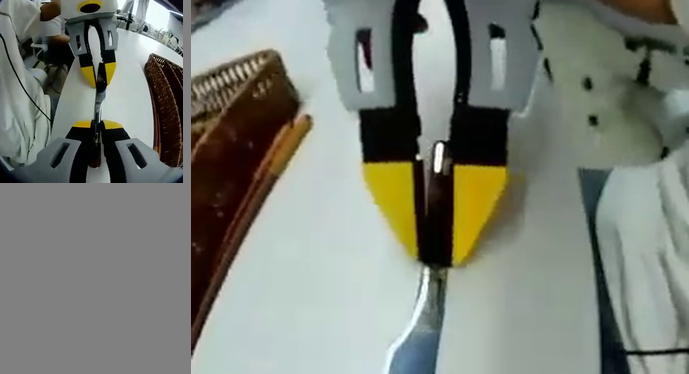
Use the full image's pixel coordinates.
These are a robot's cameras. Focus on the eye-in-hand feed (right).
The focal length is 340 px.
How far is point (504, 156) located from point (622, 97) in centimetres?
156.1

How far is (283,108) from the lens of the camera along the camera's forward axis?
24.9 centimetres

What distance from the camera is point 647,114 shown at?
129.3cm

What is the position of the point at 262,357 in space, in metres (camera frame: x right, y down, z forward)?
(-0.082, 0.077, 0.129)

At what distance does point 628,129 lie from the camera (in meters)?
1.249

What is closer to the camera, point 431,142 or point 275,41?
point 431,142

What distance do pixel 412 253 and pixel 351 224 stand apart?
1.80 inches

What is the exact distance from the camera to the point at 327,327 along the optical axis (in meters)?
0.137

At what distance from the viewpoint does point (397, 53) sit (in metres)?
0.130

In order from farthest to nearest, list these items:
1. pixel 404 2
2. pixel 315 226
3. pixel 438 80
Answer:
pixel 438 80
pixel 315 226
pixel 404 2

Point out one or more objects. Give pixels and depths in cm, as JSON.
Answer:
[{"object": "table", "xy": [271, 305], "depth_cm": 14.8}, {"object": "utensil", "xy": [411, 355], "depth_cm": 12.6}]

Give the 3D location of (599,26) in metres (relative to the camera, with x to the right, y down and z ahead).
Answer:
(1.110, -1.151, 1.986)

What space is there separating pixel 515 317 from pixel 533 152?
101 mm

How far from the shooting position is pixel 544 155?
0.639 ft

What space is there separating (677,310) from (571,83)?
4.829 feet

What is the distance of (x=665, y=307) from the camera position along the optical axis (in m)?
0.248

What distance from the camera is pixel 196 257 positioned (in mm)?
156

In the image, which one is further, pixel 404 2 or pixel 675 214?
pixel 675 214
